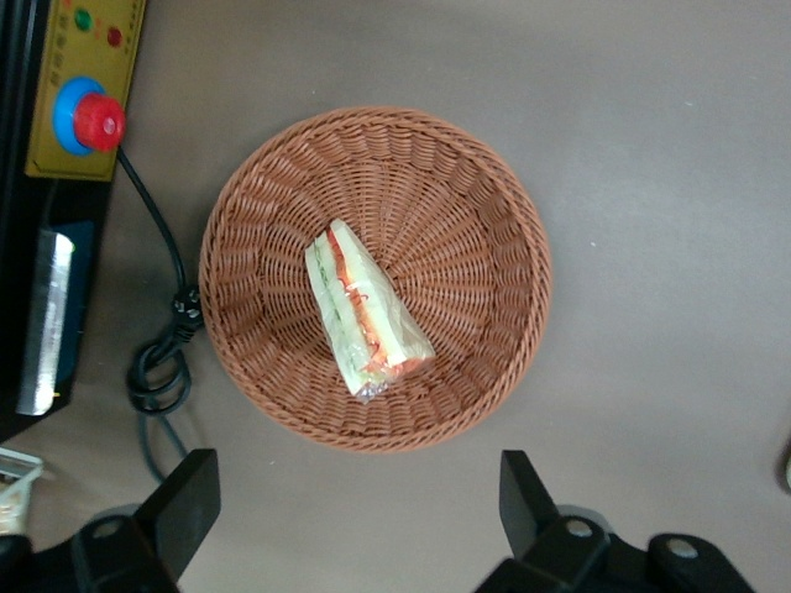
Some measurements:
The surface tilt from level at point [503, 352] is 64 degrees.
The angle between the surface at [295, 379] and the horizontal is 59 degrees.
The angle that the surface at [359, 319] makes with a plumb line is 46 degrees.
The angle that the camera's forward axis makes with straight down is 11 degrees.
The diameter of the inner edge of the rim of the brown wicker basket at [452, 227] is 27.3 cm.
